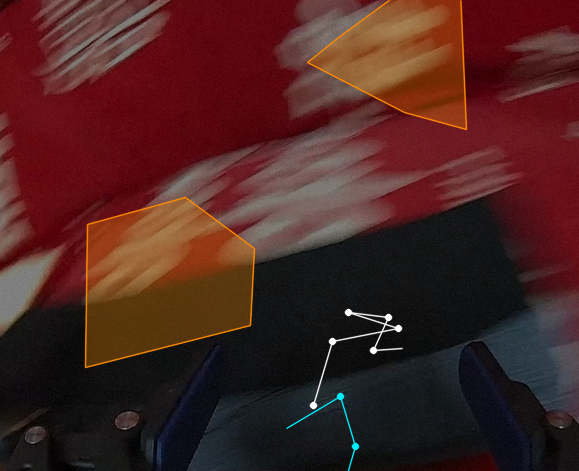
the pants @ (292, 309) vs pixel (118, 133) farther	pixel (118, 133)
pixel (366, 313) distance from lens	20 cm
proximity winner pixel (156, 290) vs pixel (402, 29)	pixel (156, 290)
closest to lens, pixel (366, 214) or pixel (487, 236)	pixel (487, 236)
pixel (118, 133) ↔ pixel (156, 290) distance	32 cm
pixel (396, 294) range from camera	20 cm
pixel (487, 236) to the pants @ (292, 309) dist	14 cm
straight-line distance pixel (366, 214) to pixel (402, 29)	30 cm
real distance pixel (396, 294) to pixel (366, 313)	2 cm
